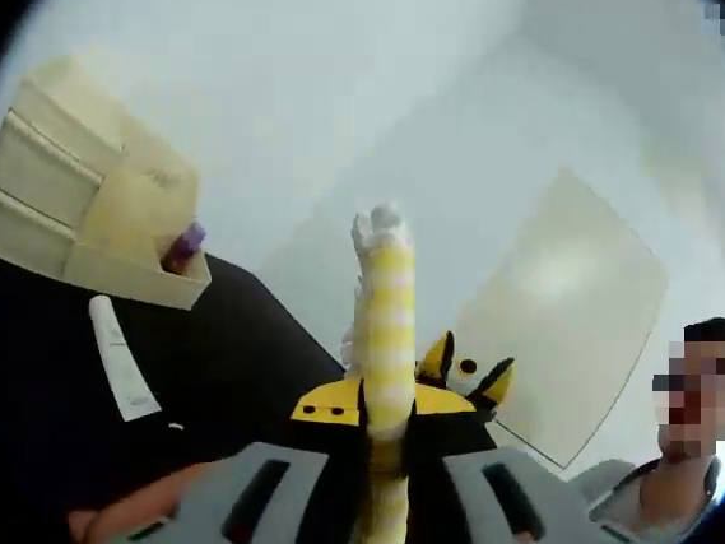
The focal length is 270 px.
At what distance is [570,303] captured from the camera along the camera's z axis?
0.65 metres

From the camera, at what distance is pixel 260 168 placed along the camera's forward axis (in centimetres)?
72.3

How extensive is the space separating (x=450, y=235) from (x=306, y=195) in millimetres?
541

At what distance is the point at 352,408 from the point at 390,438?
17mm

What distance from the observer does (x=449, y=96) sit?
88.7 cm

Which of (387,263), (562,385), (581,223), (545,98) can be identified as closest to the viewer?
(387,263)

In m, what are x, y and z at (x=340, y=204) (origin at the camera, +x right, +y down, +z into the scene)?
(-0.074, -0.225, 0.881)

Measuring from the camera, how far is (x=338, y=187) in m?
0.90

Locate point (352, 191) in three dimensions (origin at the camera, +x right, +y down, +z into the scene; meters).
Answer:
(-0.036, -0.270, 0.881)

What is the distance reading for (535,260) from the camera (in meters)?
0.70

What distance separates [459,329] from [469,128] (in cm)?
71.4

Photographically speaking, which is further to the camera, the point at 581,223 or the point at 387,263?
the point at 581,223

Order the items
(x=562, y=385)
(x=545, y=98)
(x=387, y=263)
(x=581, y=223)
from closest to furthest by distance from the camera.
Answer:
1. (x=387, y=263)
2. (x=562, y=385)
3. (x=581, y=223)
4. (x=545, y=98)

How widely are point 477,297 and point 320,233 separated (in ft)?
1.74

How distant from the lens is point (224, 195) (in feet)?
2.25

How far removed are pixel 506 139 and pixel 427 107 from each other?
33.3cm

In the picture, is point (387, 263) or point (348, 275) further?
point (348, 275)

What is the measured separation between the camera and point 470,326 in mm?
712

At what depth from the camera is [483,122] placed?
32.59 inches

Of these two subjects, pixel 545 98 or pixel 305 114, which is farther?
pixel 545 98

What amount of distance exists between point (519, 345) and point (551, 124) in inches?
34.40

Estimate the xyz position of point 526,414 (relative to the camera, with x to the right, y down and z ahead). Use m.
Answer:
(0.483, 0.439, 0.615)

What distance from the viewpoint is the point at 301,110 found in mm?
669
